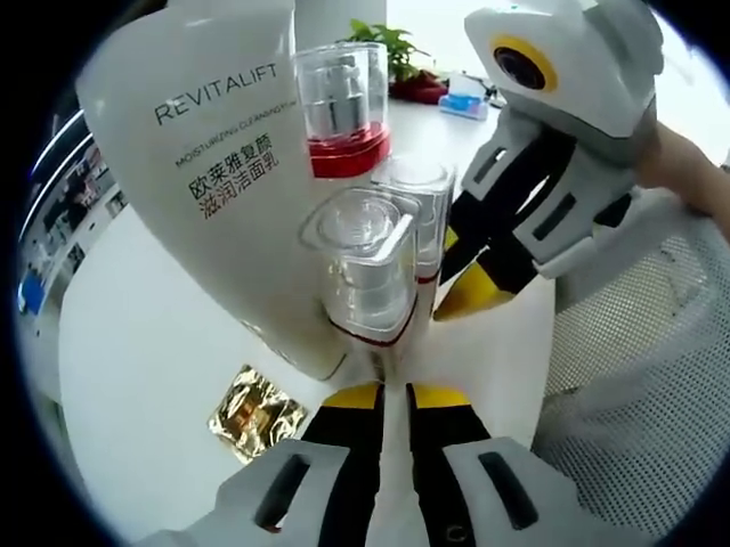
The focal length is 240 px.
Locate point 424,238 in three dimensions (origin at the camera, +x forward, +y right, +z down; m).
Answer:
(0.076, 0.012, -0.013)

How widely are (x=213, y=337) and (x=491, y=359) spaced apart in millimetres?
224

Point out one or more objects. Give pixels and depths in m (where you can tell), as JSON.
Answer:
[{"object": "gold sachet", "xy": [257, 410], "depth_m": 0.131}, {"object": "small clear-capped bottle", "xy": [365, 262]}, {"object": "white table", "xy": [137, 343]}, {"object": "tall white REVITALIFT tube", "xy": [217, 171], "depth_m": 0.036}, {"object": "potted plant", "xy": [402, 54]}]

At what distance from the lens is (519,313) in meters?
0.176

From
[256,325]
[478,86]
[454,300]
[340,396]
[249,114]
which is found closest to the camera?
[249,114]

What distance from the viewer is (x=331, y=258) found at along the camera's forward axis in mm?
61

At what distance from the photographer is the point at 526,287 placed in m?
0.192

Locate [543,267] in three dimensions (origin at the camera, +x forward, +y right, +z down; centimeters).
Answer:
(8.8, 6.6, -0.6)

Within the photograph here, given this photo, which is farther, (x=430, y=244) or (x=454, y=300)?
(x=454, y=300)

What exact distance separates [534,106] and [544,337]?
16.4 cm

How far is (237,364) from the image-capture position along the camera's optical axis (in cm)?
15.2

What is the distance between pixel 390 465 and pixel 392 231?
0.439ft

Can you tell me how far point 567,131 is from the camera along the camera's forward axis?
71 millimetres

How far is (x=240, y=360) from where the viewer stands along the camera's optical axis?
154mm

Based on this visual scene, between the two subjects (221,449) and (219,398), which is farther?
(219,398)

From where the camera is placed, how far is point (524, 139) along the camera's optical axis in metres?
0.097

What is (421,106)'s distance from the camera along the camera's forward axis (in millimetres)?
669

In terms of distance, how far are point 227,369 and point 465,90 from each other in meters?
0.847
